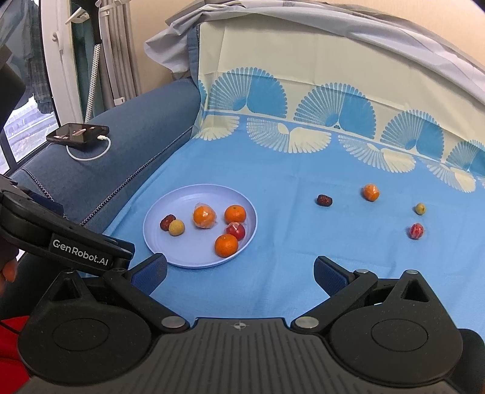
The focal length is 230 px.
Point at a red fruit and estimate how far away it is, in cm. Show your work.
Pixel: (235, 229)
Endpoints: (228, 225), (244, 235)
Span in the image = √((244 − 228)² + (235 − 225)²) = 19 px
Real span ≈ 3.1 cm
Depth = focal length × real span ÷ span in the image = 230 × 3.1 ÷ 19 = 37.5 cm
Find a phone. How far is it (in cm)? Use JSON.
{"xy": [78, 136], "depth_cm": 34.9}
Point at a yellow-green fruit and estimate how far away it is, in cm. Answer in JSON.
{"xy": [177, 227], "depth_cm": 37.5}
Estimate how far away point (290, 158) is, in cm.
58.5
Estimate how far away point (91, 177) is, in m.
0.351
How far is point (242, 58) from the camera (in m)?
0.636
